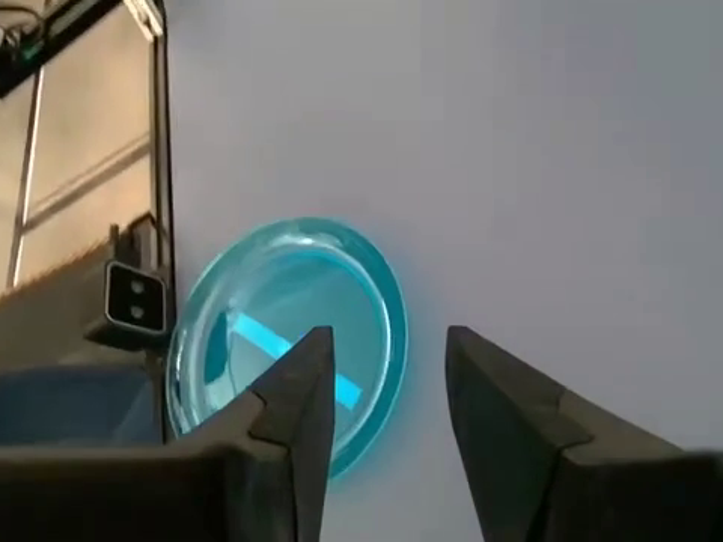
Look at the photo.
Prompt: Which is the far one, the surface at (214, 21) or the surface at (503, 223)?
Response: the surface at (214, 21)

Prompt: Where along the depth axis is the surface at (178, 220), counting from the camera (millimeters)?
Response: approximately 368 millimeters

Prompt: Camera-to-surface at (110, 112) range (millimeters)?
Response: approximately 467 millimeters

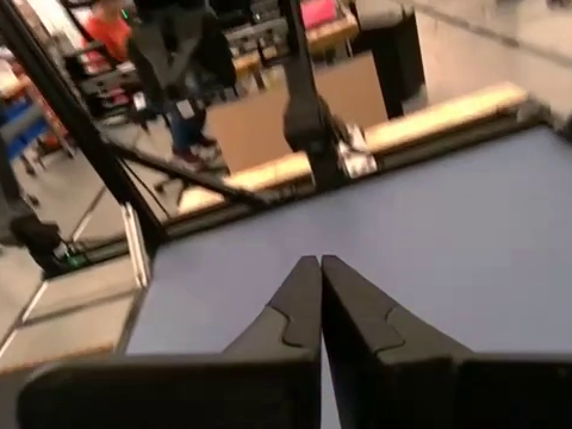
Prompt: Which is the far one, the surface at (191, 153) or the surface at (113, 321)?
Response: the surface at (191, 153)

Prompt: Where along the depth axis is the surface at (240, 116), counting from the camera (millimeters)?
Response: approximately 1659 millimeters

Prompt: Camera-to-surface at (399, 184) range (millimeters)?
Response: approximately 642 millimeters

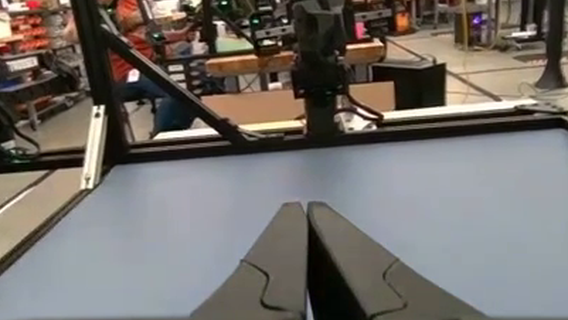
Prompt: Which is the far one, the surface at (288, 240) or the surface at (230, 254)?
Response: the surface at (230, 254)

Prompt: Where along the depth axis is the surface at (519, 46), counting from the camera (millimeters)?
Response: approximately 4778 millimeters

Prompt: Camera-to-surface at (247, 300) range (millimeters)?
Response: approximately 62 millimeters

